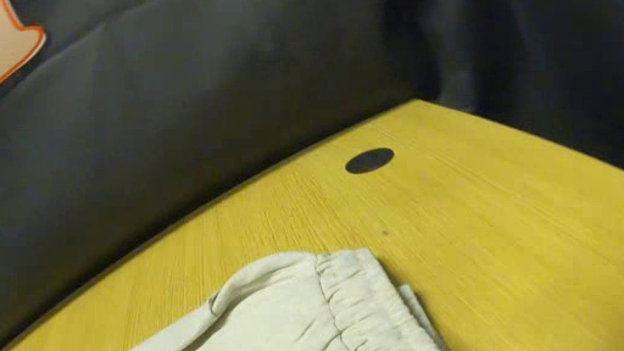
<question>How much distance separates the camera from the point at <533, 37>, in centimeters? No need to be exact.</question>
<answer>53 centimeters</answer>
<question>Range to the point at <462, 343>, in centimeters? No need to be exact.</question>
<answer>18 centimeters</answer>
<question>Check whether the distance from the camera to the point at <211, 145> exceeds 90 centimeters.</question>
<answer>No</answer>
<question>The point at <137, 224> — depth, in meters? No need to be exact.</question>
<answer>0.51 meters</answer>
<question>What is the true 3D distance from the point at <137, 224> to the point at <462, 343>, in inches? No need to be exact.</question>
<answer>18 inches</answer>
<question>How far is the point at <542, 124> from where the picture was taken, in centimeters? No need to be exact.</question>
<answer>58 centimeters</answer>
